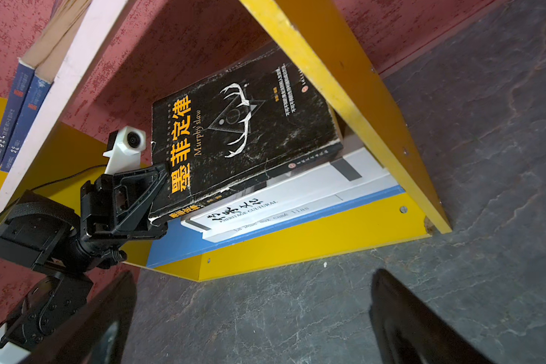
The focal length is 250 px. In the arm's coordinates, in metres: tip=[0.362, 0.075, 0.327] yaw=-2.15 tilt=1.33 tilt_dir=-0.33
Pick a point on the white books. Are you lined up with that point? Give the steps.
White books: at (283, 198)
Going straight down, the gripper lands at: (464, 362)
Gap right in the picture ≈ -0.064 m
Gap up in the picture ≈ 0.118 m
Picture right, in the arm's axes = (cos(yaw), sin(yaw)) = (cos(-2.15), sin(-2.15)) = (-0.547, -0.837)
Picture up, in the arm's axes = (-sin(yaw), cos(yaw)) = (0.837, -0.547)
Move = gap right * picture right + gap up * picture up = -0.064 * (-0.547, -0.837) + 0.118 * (0.837, -0.547) = (0.134, -0.011) m
New position = tip + move = (0.362, 0.075) + (0.134, -0.011) = (0.496, 0.064) m
Length of the move = sqrt(0.134^2 + (-0.011)^2) = 0.134 m
Lined up (within 0.02 m)? 0.134 >= 0.02, so no
